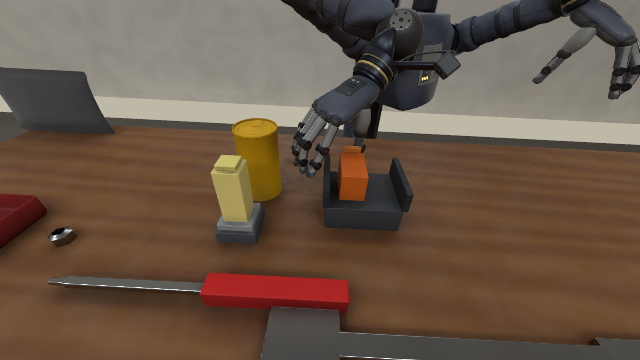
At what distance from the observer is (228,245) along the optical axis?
362 mm

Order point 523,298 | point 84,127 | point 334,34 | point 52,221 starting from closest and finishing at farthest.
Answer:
point 523,298 < point 52,221 < point 334,34 < point 84,127

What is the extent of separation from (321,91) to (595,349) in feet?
10.62

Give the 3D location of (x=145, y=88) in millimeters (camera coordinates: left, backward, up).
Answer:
(2326, -3250, 1220)

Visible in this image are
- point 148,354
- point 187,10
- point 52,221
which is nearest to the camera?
point 148,354

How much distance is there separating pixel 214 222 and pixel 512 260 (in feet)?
1.51

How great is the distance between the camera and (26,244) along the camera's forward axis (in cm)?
35.0

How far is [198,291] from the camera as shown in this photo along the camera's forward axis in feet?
0.94

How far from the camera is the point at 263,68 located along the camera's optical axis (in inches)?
120.06

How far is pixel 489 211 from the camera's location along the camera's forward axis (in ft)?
1.46

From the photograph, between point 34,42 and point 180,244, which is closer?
point 180,244

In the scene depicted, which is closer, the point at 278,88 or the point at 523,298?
the point at 523,298

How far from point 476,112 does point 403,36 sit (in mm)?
3612

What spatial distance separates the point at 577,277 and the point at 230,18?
338.9cm

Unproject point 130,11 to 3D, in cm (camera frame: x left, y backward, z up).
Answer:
(212.9, -274.0, 189.3)

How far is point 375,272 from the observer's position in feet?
1.10

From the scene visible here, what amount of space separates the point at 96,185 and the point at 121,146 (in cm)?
15.5

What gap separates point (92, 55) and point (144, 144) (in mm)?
3723

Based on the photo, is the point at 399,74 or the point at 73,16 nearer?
the point at 399,74

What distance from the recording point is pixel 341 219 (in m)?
0.39

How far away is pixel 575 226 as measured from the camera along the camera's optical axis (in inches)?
16.65

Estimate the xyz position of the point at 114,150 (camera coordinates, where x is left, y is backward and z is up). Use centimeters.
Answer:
(47.3, -56.1, 6.8)

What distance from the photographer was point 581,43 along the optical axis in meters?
0.44
